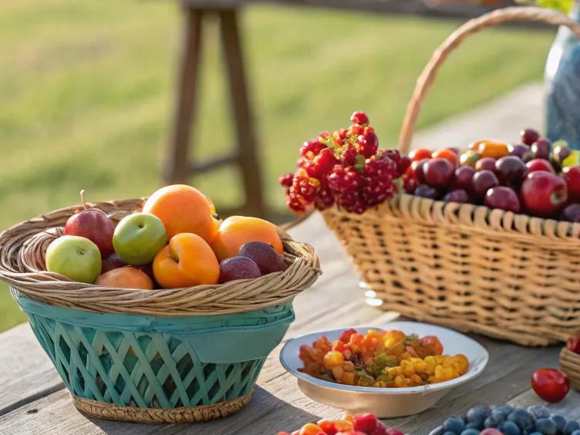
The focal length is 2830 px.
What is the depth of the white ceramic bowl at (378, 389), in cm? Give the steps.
Edges: (288, 372), (486, 350)
Actual size: about 17.6 cm
Apparent size = sqrt((486 - 288)^2 + (372 - 350)^2) = 199 px
Distance = focal length * actual size / apparent size = 2830 * 17.6 / 199 = 250.3 cm
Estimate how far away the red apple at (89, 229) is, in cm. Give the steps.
Edges: (66, 221), (113, 252)
Actual size: about 4.9 cm
Apparent size = sqrt((113 - 66)^2 + (252 - 221)^2) = 56 px
Distance = focal length * actual size / apparent size = 2830 * 4.9 / 56 = 247.6 cm
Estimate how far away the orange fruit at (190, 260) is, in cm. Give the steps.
Edges: (152, 265), (219, 265)
Actual size: about 5.8 cm
Apparent size = 219 - 152 = 67 px
Distance = focal length * actual size / apparent size = 2830 * 5.8 / 67 = 245.0 cm
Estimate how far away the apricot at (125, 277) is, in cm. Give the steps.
Edges: (97, 278), (153, 282)
Actual size: about 4.8 cm
Apparent size = sqrt((153 - 97)^2 + (282 - 278)^2) = 56 px
Distance = focal length * actual size / apparent size = 2830 * 4.8 / 56 = 242.6 cm
